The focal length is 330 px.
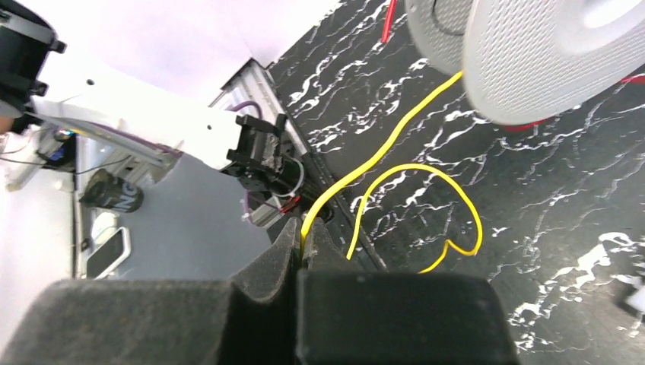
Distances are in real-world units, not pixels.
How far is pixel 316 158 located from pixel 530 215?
0.30 m

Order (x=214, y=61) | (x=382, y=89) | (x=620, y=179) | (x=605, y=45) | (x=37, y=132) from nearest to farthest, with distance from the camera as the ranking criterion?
(x=605, y=45), (x=620, y=179), (x=382, y=89), (x=214, y=61), (x=37, y=132)

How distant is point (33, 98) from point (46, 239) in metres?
0.90

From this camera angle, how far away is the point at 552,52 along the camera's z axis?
7.52 inches

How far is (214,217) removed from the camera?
0.61 m

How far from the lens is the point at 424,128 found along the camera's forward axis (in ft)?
1.47

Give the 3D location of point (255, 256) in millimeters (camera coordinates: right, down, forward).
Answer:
(-109, 113, 528)

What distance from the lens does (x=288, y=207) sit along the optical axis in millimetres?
515

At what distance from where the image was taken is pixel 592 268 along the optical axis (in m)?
0.31

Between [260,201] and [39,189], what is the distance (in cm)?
102.1

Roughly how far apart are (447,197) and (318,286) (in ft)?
1.31

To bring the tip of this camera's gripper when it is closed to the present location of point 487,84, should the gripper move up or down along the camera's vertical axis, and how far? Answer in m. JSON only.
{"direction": "up", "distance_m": 0.077}

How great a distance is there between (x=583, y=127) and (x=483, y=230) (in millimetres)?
153

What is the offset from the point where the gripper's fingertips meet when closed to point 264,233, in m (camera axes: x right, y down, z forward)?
(-0.087, 0.059, 0.384)

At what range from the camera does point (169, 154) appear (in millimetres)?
736

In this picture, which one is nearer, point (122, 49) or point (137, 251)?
point (122, 49)

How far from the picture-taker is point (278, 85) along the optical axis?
63.5cm

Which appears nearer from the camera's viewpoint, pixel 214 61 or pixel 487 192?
pixel 487 192

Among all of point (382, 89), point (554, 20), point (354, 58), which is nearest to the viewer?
point (554, 20)

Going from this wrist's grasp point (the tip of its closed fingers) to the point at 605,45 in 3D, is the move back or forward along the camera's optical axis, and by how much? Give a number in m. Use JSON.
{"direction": "forward", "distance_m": 0.053}

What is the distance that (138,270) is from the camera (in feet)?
2.20

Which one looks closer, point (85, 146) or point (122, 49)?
point (122, 49)

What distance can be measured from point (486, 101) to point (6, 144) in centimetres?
137.1

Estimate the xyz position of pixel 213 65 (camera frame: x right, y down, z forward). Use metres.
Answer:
(-0.225, -0.248, 0.674)

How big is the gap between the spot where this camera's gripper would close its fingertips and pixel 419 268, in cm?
28.3

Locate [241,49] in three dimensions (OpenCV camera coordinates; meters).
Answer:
(-0.167, -0.280, 0.673)

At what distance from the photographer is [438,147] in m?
0.43
